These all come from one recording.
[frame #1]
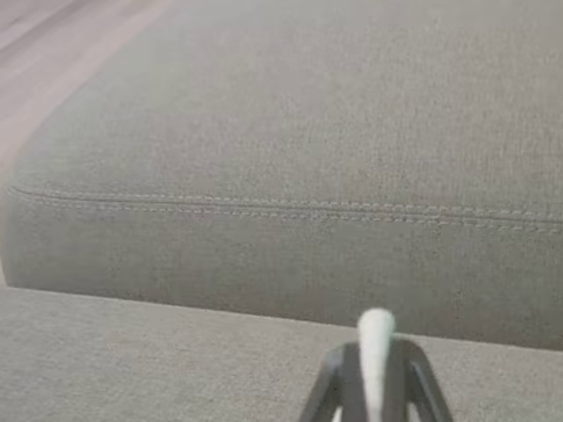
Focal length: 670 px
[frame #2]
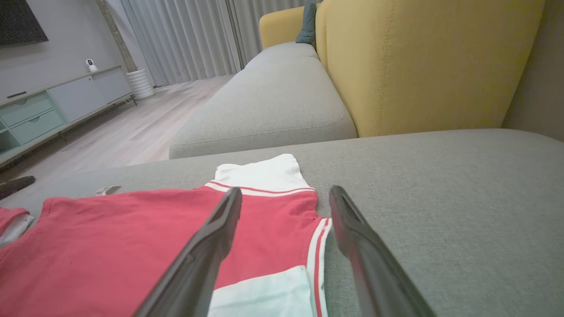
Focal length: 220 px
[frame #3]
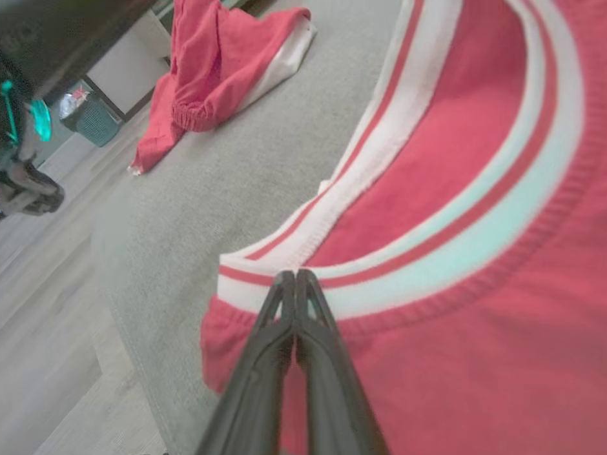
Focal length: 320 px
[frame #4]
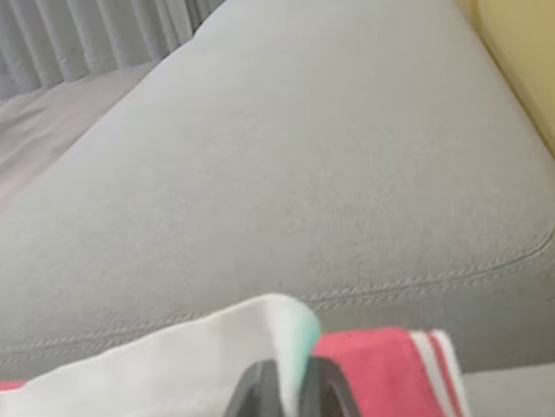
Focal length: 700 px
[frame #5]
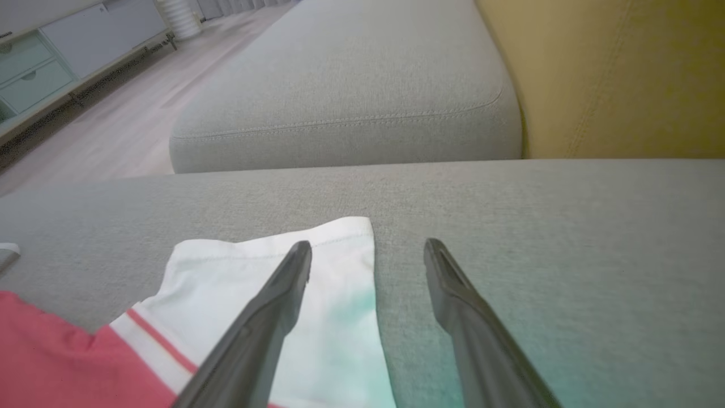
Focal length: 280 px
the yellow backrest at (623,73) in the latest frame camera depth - 9.2 inches.
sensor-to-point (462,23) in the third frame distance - 4.7 inches.
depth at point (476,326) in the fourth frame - 16.5 inches.
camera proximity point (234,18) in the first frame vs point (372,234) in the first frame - Point (372,234) in the first frame.
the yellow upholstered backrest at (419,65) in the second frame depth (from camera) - 16.2 inches.
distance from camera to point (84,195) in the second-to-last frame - 25.6 inches.
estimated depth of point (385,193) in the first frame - 15.5 inches.
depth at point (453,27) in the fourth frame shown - 38.5 inches.
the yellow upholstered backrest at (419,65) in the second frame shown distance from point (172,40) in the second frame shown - 156.7 inches.
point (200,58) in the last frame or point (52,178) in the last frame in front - Point (52,178) in the last frame.
